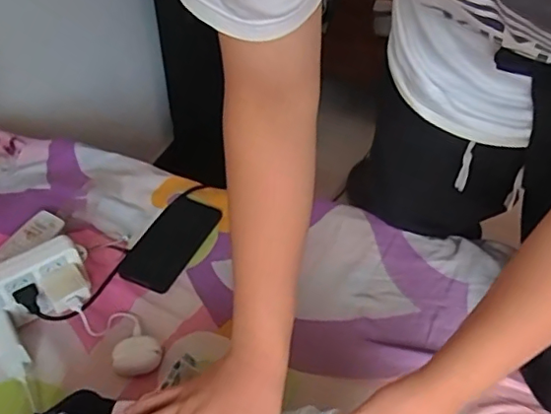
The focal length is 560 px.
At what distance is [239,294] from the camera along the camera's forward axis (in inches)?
19.48

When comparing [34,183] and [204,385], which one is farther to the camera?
[34,183]

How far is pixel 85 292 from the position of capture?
708mm

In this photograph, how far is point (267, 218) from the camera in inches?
18.79

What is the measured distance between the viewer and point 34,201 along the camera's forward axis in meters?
0.858

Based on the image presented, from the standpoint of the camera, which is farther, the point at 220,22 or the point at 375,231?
the point at 375,231

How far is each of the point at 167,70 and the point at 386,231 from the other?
905 mm

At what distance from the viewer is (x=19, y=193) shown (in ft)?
2.850

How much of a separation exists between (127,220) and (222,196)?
0.480 feet

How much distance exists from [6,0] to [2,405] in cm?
77.0

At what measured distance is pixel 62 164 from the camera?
0.930m

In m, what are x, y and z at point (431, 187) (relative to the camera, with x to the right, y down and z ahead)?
(0.236, -0.029, 0.833)

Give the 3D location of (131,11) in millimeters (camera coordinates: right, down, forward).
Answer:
(-365, -498, 1412)

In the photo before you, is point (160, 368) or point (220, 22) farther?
point (160, 368)

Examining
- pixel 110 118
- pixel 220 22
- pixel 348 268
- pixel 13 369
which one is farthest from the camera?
pixel 110 118

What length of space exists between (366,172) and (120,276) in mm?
394

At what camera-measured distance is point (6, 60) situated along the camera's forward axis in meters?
1.084

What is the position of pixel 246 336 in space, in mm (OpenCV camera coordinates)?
(-25, 113, 492)

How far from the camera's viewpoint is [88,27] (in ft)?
4.230

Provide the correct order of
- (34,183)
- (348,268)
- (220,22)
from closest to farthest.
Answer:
(220,22)
(348,268)
(34,183)

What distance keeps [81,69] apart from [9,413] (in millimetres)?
853

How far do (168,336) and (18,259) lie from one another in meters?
0.208

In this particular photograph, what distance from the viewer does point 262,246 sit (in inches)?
18.97
